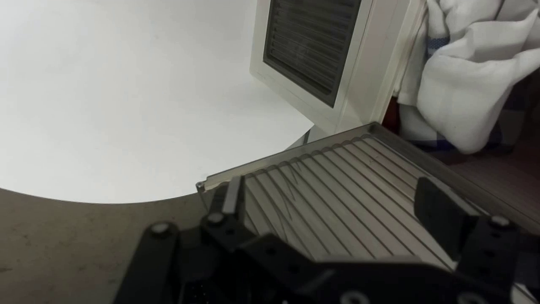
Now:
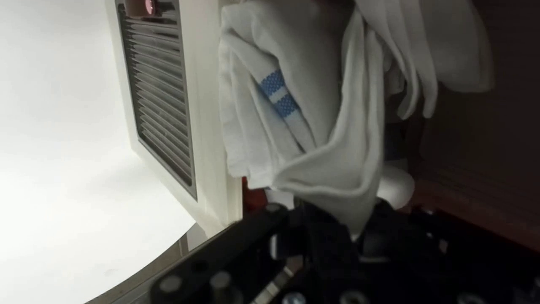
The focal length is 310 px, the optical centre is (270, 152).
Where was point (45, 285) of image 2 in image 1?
[159, 171]
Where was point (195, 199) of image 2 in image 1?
[331, 105]
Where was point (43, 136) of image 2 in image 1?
[191, 41]
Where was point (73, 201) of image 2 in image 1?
[196, 105]
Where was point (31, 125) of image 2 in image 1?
[185, 29]
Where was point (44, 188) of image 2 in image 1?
[180, 87]
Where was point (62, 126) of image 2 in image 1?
[206, 36]
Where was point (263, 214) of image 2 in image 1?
on the gripper
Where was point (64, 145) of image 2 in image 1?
[203, 54]
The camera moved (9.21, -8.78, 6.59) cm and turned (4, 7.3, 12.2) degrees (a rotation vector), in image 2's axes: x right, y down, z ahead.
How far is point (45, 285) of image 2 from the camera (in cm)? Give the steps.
Same point in image 1: (159, 171)
Lens distortion: small
Without the rotation = (159, 171) rotated by (-4, -7.3, -12.2) degrees = (120, 223)
Parallax in x = 120 − 45 = 75 px
Pixels from centre = 120 − 270 = -150 px
Depth = (focal length × move right − pixels from centre × move ahead) / parallax = (310 × 9.21 − (-150) × 6.59) / 75 = (2855.1 − (-988.5)) / 75 = 3843.6 / 75 = 51.2 cm
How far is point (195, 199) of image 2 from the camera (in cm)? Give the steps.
Same point in image 1: (331, 105)
Lens distortion: small
Without the rotation = (331, 105) rotated by (-4, -7.3, -12.2) degrees = (282, 120)
Parallax in x = 282 − 195 = 87 px
Pixels from centre = 282 − 270 = 12 px
Depth = (focal length × move right − pixels from centre × move ahead) / parallax = (310 × 9.21 − 12 × 6.59) / 87 = (2855.1 − 79.08) / 87 = 2776.02 / 87 = 31.9 cm
